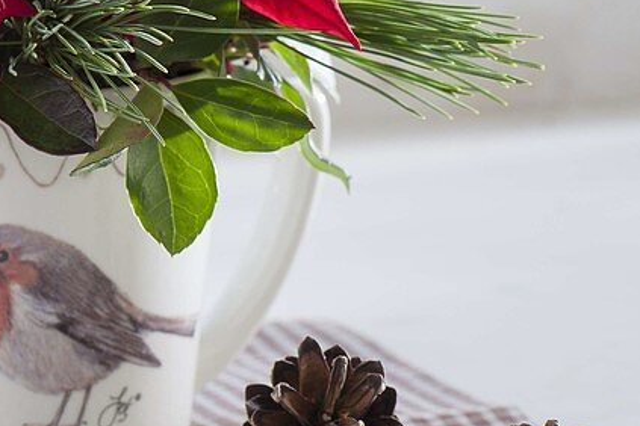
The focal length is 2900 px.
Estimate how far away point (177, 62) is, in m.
0.66
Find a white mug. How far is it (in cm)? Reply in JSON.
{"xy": [34, 296], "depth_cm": 65.8}
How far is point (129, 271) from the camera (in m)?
0.66
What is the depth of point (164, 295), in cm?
67.1
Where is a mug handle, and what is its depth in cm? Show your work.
Pixel: (267, 246)
Endpoints: (200, 385), (333, 77)
Size in the image = sqrt((333 - 200)**2 + (385 - 77)**2) = 335 px
Physical size ~ 8.3 cm
Distance = focal length * physical size / size in the image = 2900 * 8.3 / 335 = 71.9 cm
